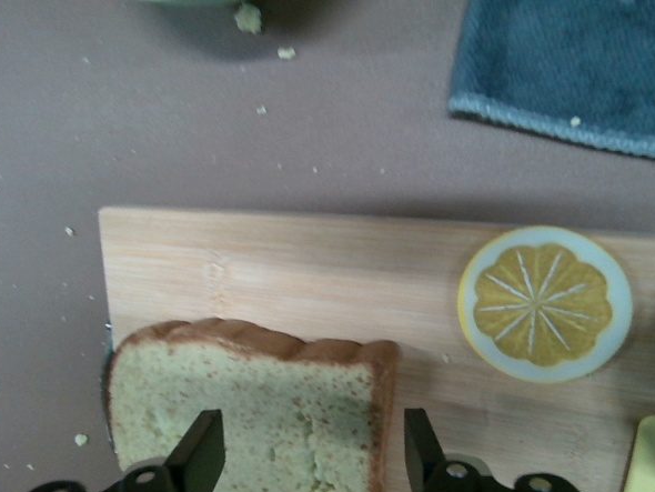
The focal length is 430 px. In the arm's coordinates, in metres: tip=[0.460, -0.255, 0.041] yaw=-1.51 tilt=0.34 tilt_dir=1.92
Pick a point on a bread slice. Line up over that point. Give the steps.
Bread slice: pixel (306, 405)
Going straight down, the gripper lands at: (325, 408)
Error right in the image ≈ -0.008 m
Error up in the image ≈ -0.001 m
Image right, in the arm's axes = (cos(yaw), sin(yaw)) = (cos(-1.51), sin(-1.51)) = (0.061, -0.998)
Image up, in the arm's axes = (-sin(yaw), cos(yaw)) = (0.998, 0.061)
Move = error right × image right + error up × image up = -0.008 × (0.061, -0.998) + (-0.001) × (0.998, 0.061) = (-0.001, 0.008) m
New position = tip + move = (0.460, -0.255) + (-0.001, 0.008) = (0.459, -0.247) m
Distance to move = √((-0.001)² + 0.008²) = 0.008 m
Lined up before the move (within 0.02 m)? 0.008 < 0.02, so yes
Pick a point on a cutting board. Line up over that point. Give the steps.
Cutting board: pixel (309, 277)
Going straight down, the gripper lands at: (325, 408)
Error right in the image ≈ -0.014 m
Error up in the image ≈ 0.050 m
Image right, in the arm's axes = (cos(yaw), sin(yaw)) = (cos(-1.51), sin(-1.51)) = (0.061, -0.998)
Image up, in the arm's axes = (-sin(yaw), cos(yaw)) = (0.998, 0.061)
Move = error right × image right + error up × image up = -0.014 × (0.061, -0.998) + 0.050 × (0.998, 0.061) = (0.049, 0.017) m
New position = tip + move = (0.460, -0.255) + (0.049, 0.017) = (0.509, -0.238) m
Distance to move = √(0.049² + 0.017²) = 0.052 m
Lined up before the move (within 0.02 m)? 0.052 ≥ 0.02, so no
